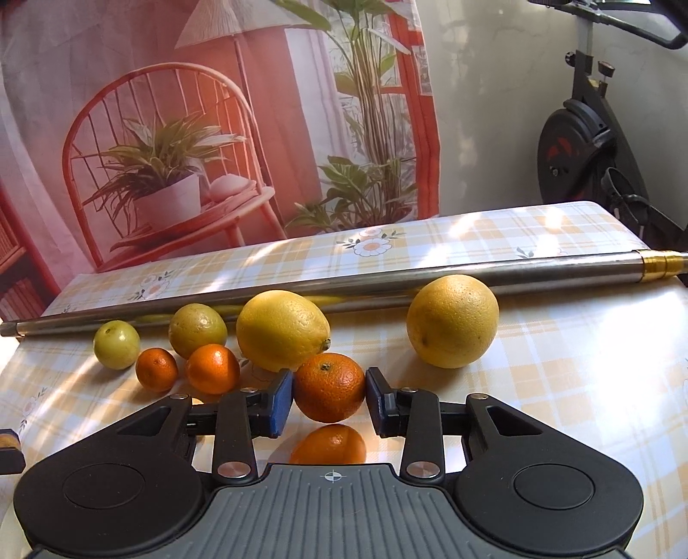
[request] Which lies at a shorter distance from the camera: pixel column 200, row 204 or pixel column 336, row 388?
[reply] pixel column 336, row 388
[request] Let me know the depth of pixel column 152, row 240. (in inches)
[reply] 23.0
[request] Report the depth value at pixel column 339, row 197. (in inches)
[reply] 29.7
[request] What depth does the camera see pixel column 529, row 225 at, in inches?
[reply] 11.8
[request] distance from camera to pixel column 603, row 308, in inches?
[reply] 7.3
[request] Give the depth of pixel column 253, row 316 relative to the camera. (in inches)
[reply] 7.8
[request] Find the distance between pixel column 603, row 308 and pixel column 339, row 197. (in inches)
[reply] 25.8
